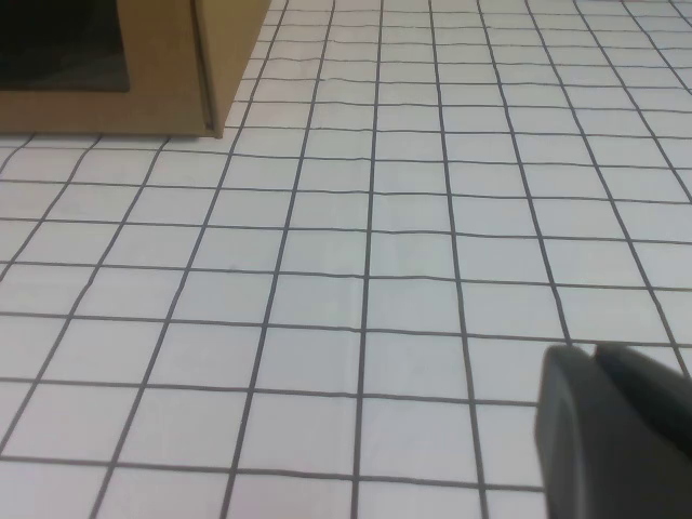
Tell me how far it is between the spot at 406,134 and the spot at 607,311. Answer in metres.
Approx. 0.192 metres.

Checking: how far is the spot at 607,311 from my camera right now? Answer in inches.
Approx. 12.7 inches.

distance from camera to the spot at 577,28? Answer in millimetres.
Approx. 592 millimetres.

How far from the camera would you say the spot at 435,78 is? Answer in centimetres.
Approx. 51.7 centimetres.

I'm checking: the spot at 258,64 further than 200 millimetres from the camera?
Yes.

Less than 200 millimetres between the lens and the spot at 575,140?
No.

